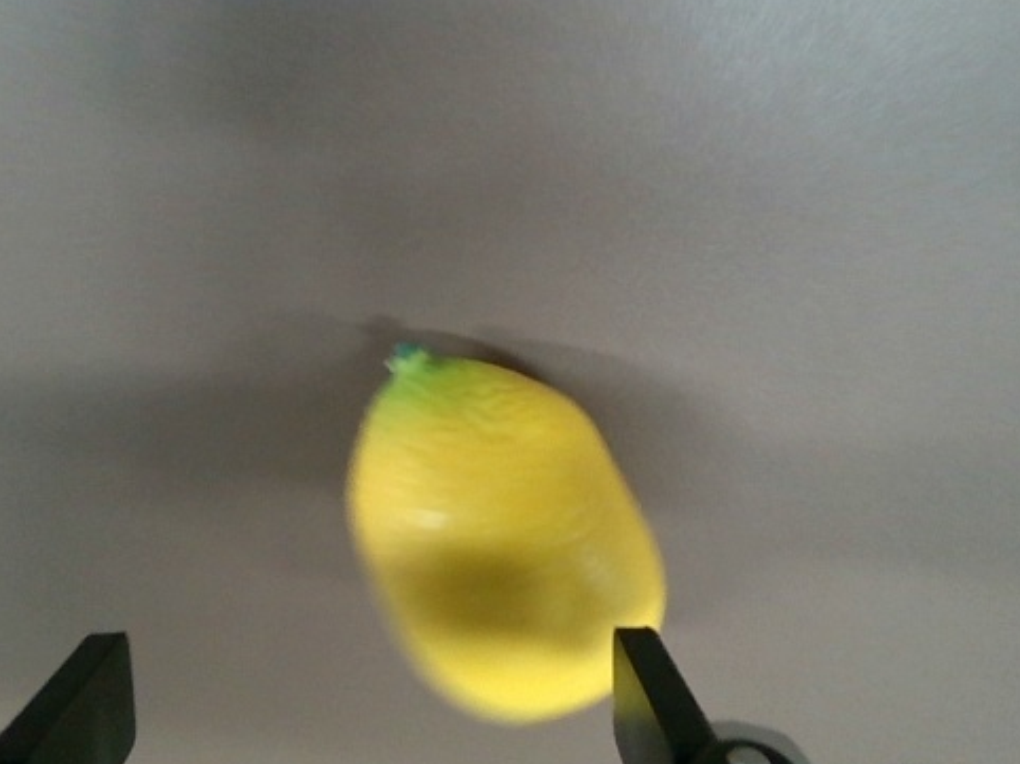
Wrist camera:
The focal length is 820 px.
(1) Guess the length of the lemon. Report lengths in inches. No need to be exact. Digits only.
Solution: 4
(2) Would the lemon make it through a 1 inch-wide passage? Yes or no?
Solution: no
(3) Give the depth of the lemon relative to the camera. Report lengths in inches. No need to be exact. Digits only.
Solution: 7
